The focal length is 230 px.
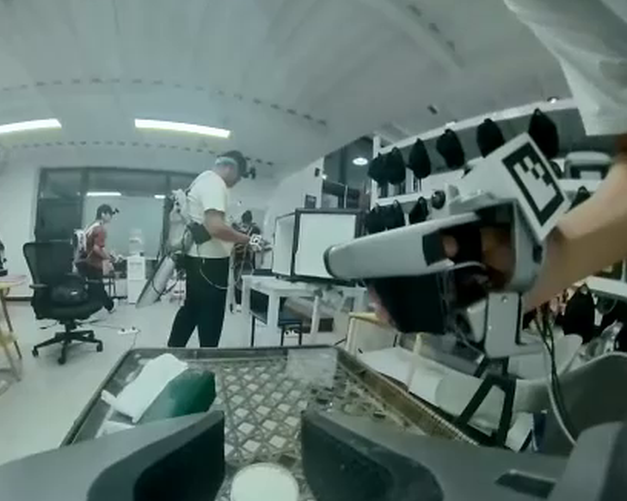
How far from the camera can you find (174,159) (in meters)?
3.921

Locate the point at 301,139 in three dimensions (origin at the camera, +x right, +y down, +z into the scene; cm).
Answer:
(-13.6, -177.8, 368.2)

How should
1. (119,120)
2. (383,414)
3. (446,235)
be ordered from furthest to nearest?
(119,120) → (383,414) → (446,235)

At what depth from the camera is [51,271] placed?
1.235 metres

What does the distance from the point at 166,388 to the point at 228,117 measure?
3590mm

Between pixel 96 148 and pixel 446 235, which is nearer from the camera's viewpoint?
pixel 446 235

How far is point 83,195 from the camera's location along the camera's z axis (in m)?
3.147

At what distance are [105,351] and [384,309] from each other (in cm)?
234.2

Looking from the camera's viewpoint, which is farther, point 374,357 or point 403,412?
point 374,357

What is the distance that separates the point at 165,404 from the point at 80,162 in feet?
17.164

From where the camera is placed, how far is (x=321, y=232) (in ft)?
4.716

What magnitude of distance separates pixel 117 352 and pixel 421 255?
232.6 centimetres

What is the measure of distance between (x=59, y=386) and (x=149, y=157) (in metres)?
4.183

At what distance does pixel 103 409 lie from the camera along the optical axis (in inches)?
8.81

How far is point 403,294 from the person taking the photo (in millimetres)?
175

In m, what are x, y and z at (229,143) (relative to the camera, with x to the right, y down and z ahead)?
(-1.350, -1.888, 3.777)

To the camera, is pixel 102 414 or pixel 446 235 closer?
pixel 446 235

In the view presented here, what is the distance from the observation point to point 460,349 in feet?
5.787

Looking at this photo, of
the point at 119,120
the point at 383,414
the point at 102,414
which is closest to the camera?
the point at 102,414

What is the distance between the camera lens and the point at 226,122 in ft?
10.177

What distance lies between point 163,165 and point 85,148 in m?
1.515

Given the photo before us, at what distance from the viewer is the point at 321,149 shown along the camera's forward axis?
4.032 m

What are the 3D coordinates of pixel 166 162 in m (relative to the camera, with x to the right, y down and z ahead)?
(-2.694, -1.835, 3.897)
